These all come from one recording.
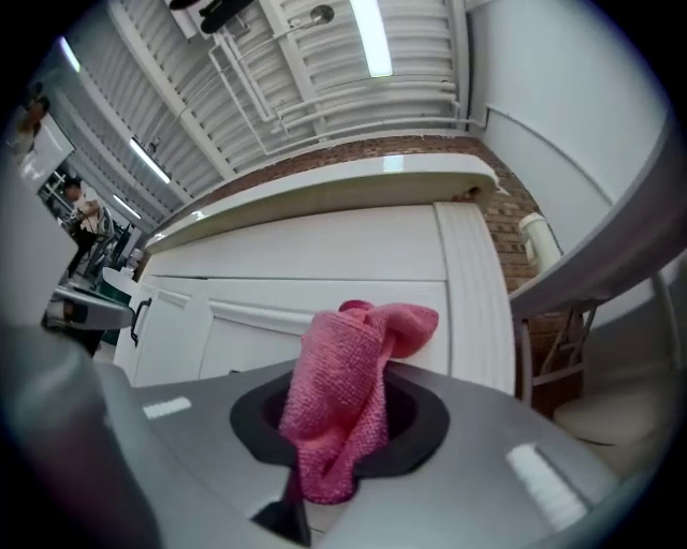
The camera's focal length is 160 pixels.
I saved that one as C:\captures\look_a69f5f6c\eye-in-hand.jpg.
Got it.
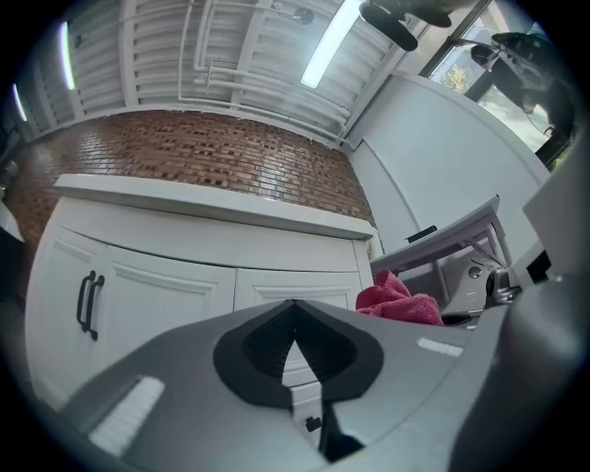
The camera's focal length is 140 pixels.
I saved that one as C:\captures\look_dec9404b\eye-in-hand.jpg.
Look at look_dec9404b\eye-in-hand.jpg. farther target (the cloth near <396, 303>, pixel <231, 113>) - Pixel <231, 113>.
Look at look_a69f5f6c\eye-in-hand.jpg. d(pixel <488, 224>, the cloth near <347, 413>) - 1.00 meters.
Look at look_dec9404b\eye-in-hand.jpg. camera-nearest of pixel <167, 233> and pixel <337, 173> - Pixel <167, 233>.
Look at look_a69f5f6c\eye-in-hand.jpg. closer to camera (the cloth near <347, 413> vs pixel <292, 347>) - The cloth near <347, 413>.
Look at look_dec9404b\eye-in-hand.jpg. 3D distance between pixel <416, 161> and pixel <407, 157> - 0.12 meters.
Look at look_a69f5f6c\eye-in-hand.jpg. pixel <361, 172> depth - 0.15 meters.
